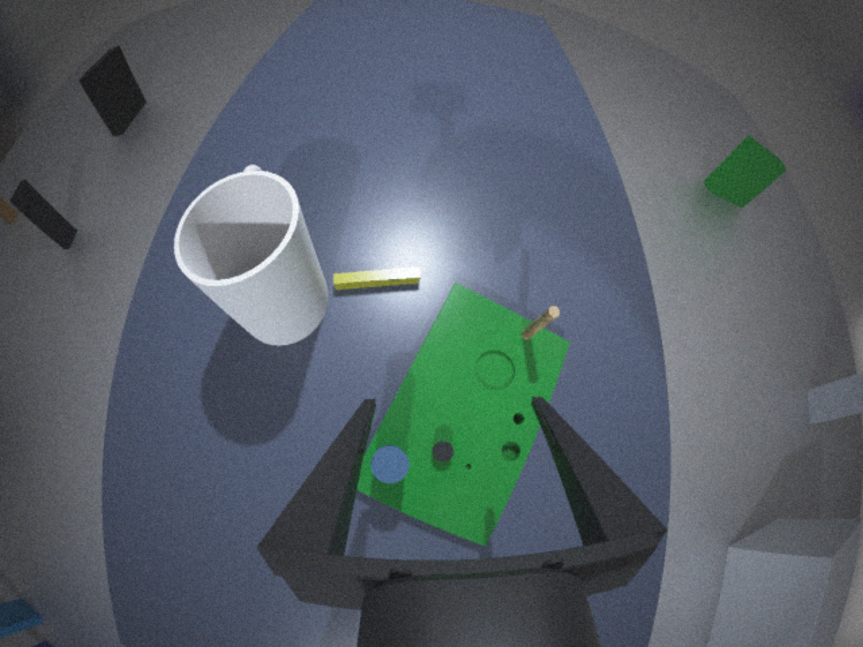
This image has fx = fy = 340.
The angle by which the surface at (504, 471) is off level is 0 deg.
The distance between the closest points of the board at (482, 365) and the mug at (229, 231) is 7.5 centimeters.
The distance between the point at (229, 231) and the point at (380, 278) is 11.5 centimeters.
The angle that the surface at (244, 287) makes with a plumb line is 1 deg.
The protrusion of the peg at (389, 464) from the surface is 4.2 centimeters.
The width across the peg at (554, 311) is 0.8 centimeters.
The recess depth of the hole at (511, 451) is 0.8 centimeters.
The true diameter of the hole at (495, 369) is 2.9 centimeters.
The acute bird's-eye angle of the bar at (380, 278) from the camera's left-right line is 8 deg.
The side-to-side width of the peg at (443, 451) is 1.3 centimeters.
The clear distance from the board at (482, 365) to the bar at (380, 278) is 2.5 centimeters.
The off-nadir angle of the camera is 20 deg.
